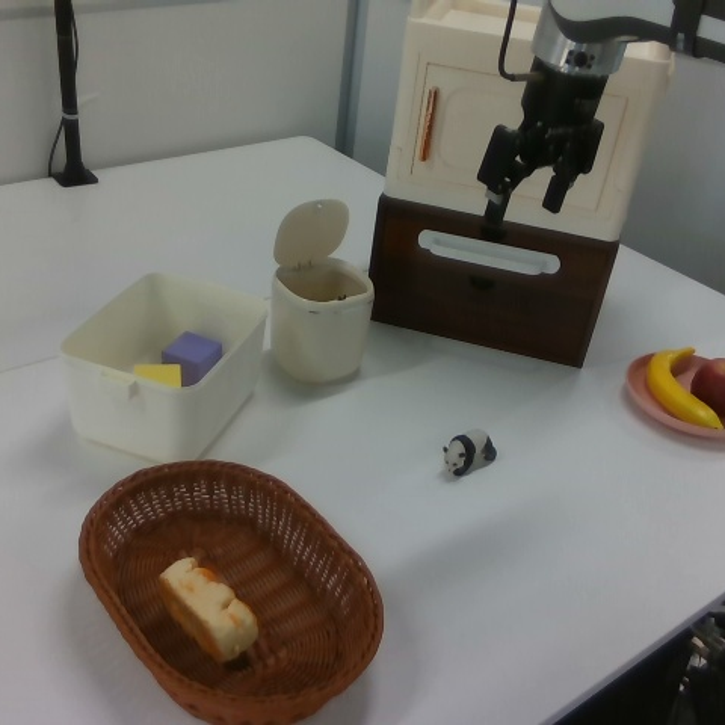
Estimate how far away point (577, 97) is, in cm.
88.3
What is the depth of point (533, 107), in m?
0.90
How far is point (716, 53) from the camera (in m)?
0.66
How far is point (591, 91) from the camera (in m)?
0.88
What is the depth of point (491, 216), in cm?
95.9
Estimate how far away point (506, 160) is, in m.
0.91
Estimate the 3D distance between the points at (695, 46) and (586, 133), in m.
0.31
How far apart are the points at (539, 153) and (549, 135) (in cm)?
2.0
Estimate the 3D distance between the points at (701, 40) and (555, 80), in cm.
22.8
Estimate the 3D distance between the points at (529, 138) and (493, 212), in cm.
8.3
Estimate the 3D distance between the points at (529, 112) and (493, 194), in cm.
8.8
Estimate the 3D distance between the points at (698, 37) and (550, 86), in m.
0.23
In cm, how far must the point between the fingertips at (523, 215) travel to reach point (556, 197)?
4.6
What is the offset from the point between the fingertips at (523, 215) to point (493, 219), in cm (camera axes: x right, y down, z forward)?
-3.9, 1.1, -3.8
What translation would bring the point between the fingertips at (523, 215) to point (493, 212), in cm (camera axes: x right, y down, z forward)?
-4.0, 0.4, -4.2
